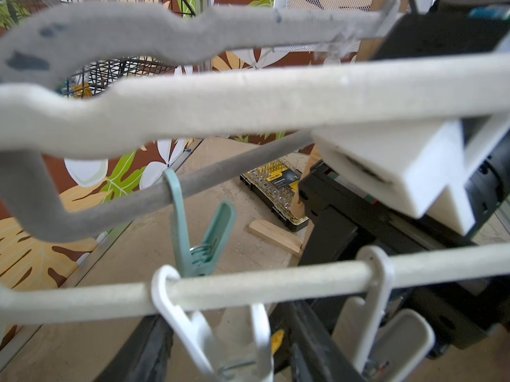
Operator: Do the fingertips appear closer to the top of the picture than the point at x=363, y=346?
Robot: Yes
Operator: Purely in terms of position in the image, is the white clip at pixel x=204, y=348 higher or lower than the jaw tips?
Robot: Lower
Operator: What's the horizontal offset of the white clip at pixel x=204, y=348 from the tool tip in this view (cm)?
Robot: Left: 0.9 cm
